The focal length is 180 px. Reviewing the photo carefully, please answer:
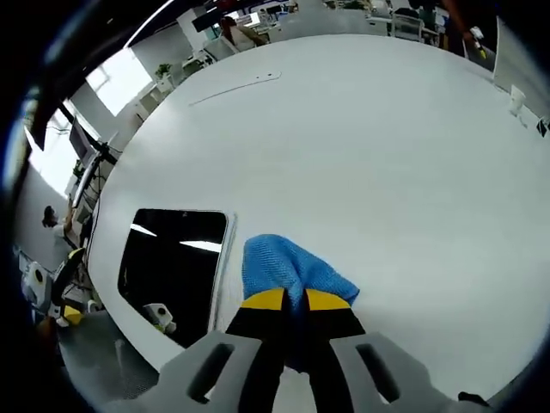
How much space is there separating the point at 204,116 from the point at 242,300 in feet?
1.221

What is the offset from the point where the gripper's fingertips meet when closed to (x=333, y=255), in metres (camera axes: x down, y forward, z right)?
(-0.018, 0.009, 0.028)

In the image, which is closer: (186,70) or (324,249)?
(324,249)

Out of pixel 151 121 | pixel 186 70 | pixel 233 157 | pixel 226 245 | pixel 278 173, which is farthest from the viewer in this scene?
pixel 186 70

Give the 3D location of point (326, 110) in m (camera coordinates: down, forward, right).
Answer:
(-0.141, 0.227, 0.060)

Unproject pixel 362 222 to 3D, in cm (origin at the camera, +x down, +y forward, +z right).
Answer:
(1.2, 14.3, 6.6)

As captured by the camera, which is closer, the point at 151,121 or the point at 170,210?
the point at 170,210

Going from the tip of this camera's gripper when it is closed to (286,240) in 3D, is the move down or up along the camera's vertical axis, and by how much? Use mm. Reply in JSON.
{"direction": "up", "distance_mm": 33}

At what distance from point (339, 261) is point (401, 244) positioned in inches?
2.20

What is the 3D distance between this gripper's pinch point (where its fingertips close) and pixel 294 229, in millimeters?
47

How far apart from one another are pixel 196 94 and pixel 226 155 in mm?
450

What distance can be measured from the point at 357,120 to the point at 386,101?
3.31 inches

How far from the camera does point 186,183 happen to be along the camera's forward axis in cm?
23.3

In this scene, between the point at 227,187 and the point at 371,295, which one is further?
the point at 227,187

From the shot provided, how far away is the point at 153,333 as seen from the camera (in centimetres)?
13.6

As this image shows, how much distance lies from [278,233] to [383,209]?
9.7 centimetres

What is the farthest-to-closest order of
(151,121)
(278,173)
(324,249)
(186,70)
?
(186,70) > (151,121) > (278,173) > (324,249)

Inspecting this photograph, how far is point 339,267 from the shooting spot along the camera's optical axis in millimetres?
131

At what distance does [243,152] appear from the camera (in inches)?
8.88

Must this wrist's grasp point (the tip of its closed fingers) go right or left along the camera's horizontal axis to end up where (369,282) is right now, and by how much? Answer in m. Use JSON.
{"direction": "right", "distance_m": 0.055}

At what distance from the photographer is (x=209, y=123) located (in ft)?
1.005

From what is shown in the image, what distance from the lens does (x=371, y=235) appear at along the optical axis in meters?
0.136

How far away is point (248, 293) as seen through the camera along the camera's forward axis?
0.378 feet

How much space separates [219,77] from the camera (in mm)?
499

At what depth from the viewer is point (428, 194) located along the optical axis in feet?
0.443

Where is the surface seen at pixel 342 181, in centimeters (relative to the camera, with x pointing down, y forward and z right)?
(-2.6, 16.6, 5.6)

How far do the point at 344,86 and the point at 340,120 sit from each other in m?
0.115
